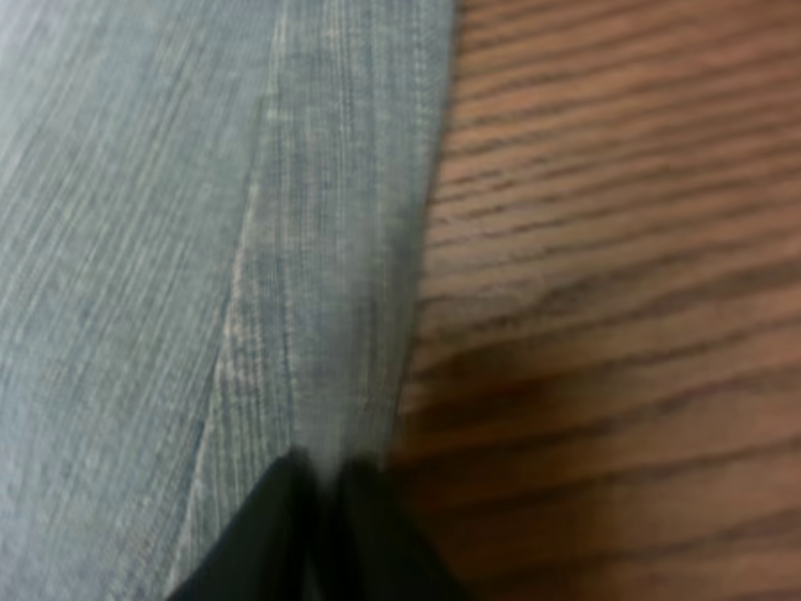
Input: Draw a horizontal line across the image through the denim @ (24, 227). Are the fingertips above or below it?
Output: below
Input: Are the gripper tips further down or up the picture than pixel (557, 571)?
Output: up
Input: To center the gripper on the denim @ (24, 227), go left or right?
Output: left
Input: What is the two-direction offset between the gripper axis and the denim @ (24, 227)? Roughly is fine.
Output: 6 centimeters left, 3 centimeters up
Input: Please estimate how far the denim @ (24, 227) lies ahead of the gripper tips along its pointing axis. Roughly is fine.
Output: ~4 centimeters
